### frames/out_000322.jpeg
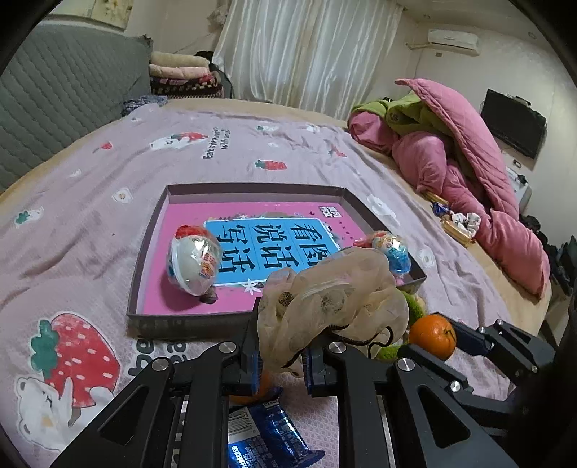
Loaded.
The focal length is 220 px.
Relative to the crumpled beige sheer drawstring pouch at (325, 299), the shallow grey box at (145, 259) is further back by 10.5 centimeters.
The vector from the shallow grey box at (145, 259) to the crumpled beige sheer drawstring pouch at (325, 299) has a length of 18.6 centimeters.
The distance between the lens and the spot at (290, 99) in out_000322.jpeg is 232.8 centimeters.
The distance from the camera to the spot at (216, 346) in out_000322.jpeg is 7.9 centimeters.
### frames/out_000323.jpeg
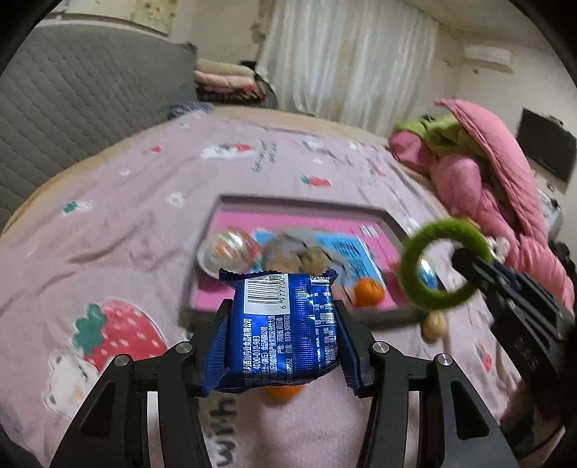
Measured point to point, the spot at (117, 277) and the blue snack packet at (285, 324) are 24.1 centimeters apart.
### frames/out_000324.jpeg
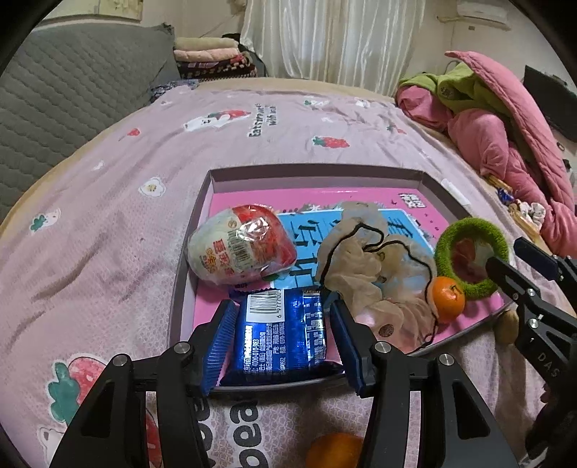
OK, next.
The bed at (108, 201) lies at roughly 21.3 centimeters from the camera.
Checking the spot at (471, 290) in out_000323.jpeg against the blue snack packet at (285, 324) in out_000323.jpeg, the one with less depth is the blue snack packet at (285, 324) in out_000323.jpeg.
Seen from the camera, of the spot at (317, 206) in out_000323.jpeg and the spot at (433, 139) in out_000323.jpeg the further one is the spot at (433, 139) in out_000323.jpeg.
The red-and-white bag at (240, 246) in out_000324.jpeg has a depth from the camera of 13.6 centimeters.
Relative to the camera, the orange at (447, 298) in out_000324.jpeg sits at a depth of 12.3 centimeters.
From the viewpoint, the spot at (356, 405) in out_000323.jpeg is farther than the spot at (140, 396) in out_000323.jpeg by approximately 10.0 centimeters.
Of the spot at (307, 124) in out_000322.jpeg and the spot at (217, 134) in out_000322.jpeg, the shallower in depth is the spot at (217, 134) in out_000322.jpeg.
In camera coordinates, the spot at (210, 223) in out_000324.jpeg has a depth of 14.4 centimeters.
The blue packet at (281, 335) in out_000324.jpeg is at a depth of 11.2 centimeters.
